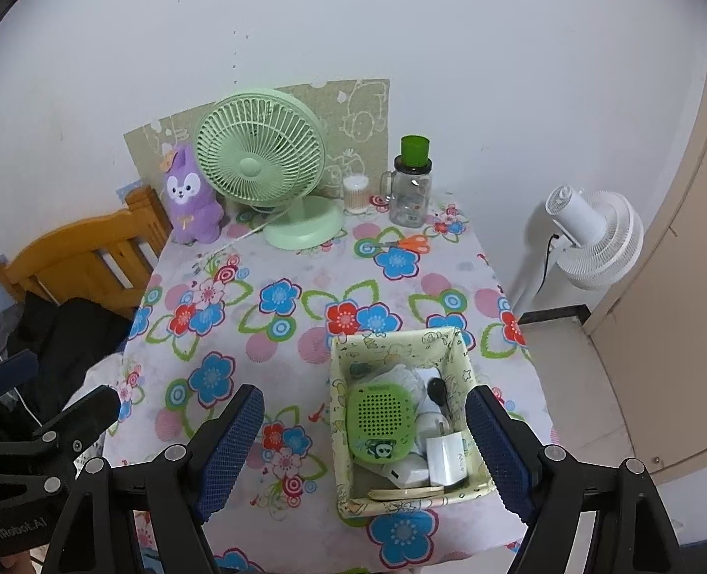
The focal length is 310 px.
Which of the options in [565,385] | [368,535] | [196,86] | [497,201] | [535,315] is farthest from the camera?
[535,315]

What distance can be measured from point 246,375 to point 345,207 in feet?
1.39

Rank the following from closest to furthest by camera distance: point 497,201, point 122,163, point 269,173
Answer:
point 269,173 < point 122,163 < point 497,201

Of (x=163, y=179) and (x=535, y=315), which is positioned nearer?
(x=163, y=179)

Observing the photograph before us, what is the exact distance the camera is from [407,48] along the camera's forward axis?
1.531 feet

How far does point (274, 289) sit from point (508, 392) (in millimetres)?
422

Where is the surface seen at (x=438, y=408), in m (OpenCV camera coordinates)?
(0.110, 0.156, 0.368)

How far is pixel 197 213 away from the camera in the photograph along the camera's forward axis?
59.3cm

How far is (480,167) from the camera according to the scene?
0.68 m

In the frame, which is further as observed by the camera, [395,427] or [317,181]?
[317,181]

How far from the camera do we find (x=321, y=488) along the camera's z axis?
32.1cm

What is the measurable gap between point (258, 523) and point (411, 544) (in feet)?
0.62

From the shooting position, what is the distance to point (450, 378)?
0.35 metres

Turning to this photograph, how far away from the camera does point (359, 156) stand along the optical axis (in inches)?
25.58

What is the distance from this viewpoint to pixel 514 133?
60.6 cm

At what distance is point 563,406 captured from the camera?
1.00 meters

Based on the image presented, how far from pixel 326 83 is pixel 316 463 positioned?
651 millimetres

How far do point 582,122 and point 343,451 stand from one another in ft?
2.95

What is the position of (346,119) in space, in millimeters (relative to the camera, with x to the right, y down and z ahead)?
(-17, -353, 582)

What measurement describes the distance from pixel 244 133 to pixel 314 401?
0.39m

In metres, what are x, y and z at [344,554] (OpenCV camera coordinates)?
(-0.014, 0.313, 0.262)

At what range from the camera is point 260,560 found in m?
0.25

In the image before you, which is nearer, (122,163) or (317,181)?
(317,181)
